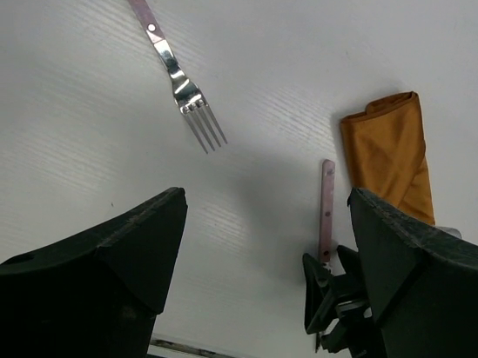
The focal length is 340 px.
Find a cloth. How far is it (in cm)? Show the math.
Location: (384, 142)
Opposite edges: (348, 167), (425, 158)
Size in the image = √((425 - 348)² + (167 - 158)²) = 78 px
Real size ≈ 8.7 cm
Distance from the camera = focal length · real size / size in the image = 340 · 8.7 / 78 = 37.9 cm
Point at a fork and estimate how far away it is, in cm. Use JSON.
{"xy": [190, 100], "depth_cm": 30.1}
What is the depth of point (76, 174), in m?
0.283
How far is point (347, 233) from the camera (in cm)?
38.5
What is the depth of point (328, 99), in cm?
34.4
